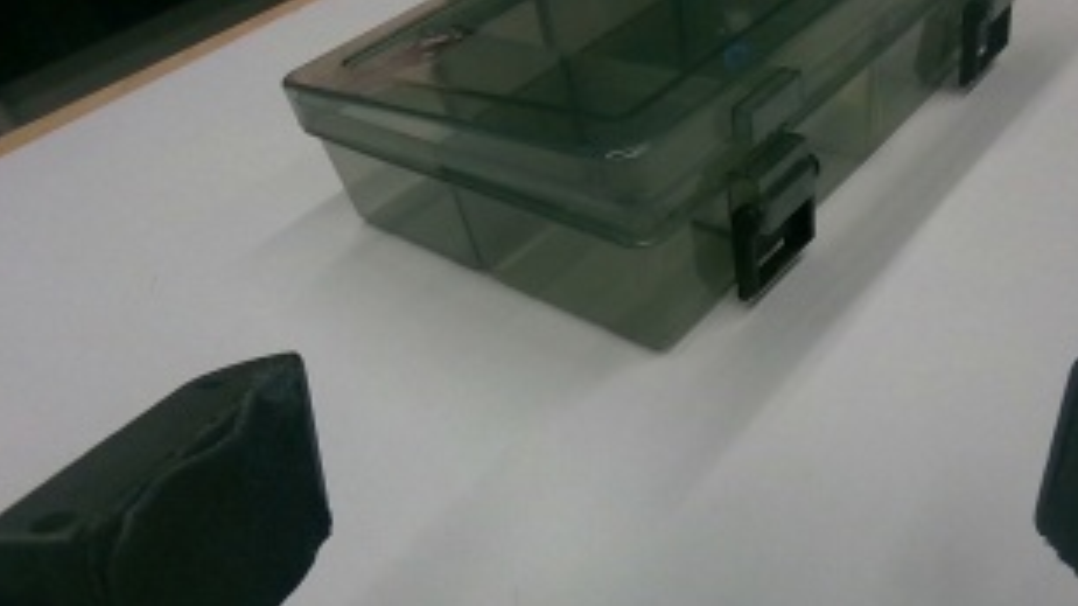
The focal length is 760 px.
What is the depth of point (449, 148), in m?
0.175
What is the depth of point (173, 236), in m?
0.260
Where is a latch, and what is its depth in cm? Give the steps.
Pixel: (771, 183)
Endpoints: (773, 134), (773, 281)
Apparent span = 281 - 134 = 147 px
True span ~ 3.4 cm
Depth = focal length * true span / apparent span = 760 * 3.4 / 147 = 17.6 cm
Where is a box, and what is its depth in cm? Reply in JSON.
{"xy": [603, 145], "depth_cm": 14.7}
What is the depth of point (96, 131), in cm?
33.9
